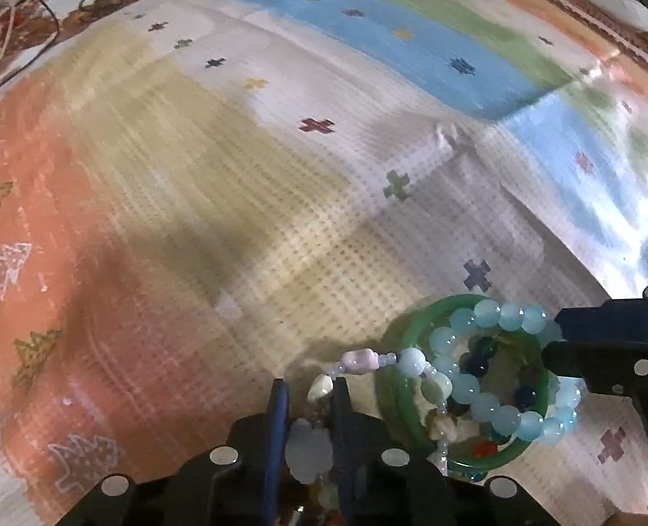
How much distance separates the camera from point (461, 27) (meters)? Answer in a sentence.

The camera is 0.264 m from point (461, 27).

How far into the scene is point (70, 451), counting from the camera (meters)? Answer in a sentence.

Its depth is about 0.108 m.

In three-dimensional space, how far apart are point (70, 451) and point (129, 213) (meters)? Tell me briefly.

Approximately 0.120 m.

Estimate the camera's range to point (530, 444). In meters, please. Tell me briefly.

Close to 0.117 m.

